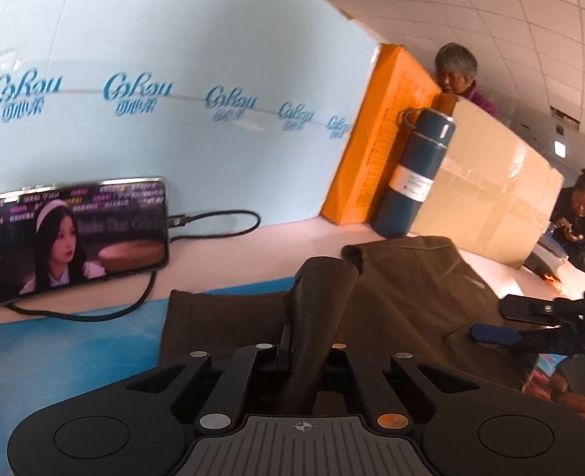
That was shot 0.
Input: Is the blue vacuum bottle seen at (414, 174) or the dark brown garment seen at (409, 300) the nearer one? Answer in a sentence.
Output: Pretty sure it's the dark brown garment.
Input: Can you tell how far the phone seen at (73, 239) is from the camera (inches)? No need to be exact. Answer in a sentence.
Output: It's roughly 7 inches from the lens.
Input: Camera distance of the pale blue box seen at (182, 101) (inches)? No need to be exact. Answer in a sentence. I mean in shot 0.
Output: I'd estimate 8 inches.
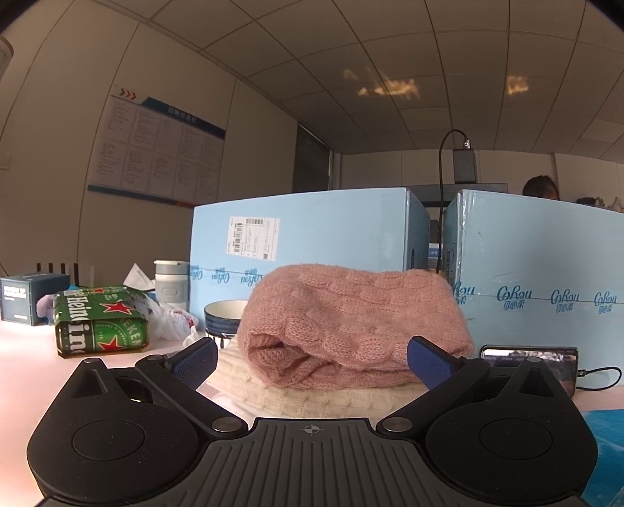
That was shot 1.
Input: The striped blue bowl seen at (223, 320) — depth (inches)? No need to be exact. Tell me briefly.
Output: Close to 17 inches.
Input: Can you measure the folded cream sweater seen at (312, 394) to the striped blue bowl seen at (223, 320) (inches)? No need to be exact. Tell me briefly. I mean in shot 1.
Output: Approximately 10 inches.
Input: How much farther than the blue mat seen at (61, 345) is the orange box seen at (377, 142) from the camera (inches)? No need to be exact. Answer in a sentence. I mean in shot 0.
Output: The gap is 11 inches.
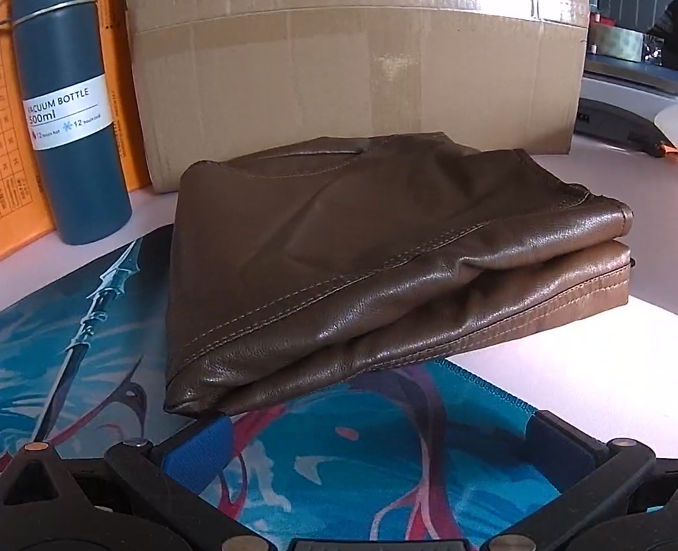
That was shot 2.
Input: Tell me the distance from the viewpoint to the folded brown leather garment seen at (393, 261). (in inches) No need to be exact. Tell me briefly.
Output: About 7 inches.
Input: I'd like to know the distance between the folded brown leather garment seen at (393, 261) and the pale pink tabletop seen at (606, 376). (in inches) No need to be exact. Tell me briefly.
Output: Best guess: 4 inches.
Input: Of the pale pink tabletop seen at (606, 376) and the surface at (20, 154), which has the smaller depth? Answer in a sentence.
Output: The pale pink tabletop seen at (606, 376) is closer.
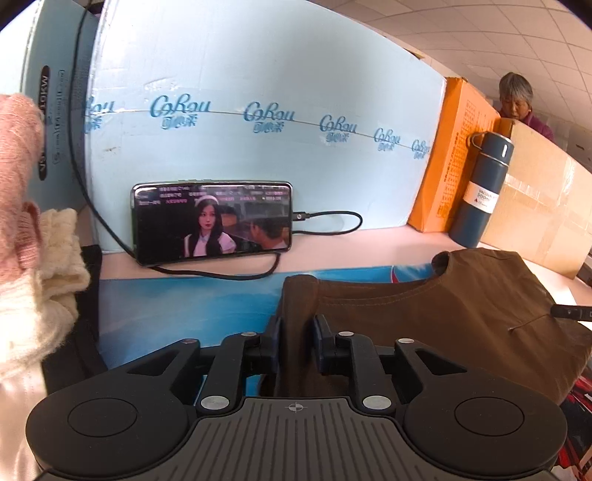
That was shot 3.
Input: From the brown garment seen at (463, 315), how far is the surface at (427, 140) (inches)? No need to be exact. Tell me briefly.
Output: About 12 inches.
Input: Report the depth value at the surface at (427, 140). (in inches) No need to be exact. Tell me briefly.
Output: Somewhere near 15 inches.
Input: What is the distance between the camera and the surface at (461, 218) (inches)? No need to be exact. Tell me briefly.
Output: Maybe 18 inches.
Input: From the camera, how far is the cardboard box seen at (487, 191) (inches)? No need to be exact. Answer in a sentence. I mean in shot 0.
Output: That's 21 inches.
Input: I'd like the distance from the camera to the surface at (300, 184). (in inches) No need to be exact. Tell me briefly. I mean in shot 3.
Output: Estimated at 12 inches.
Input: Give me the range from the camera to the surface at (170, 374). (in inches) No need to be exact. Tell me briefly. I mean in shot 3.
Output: Somewhere near 3 inches.
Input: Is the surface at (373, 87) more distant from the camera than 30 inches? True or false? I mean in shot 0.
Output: false
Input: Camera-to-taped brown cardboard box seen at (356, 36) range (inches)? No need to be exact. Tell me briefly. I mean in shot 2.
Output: Somewhere near 13 inches.
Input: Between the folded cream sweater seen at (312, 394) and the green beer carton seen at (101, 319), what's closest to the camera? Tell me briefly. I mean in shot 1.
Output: The folded cream sweater, I think.
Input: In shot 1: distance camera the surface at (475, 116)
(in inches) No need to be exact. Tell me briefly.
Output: Looks like 103 inches.
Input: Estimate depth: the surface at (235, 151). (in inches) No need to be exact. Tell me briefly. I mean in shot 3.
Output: About 10 inches from the camera.
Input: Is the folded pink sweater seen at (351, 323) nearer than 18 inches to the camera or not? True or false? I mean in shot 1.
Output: true
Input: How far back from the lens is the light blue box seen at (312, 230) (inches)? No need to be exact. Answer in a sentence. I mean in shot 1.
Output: I'd estimate 18 inches.
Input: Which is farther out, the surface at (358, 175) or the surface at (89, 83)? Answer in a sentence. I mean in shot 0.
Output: The farther one is the surface at (358, 175).
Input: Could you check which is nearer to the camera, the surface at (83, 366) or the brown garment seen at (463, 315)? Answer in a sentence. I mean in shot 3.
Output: The surface at (83, 366) is nearer the lens.
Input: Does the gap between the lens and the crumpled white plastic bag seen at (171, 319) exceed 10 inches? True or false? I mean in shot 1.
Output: true
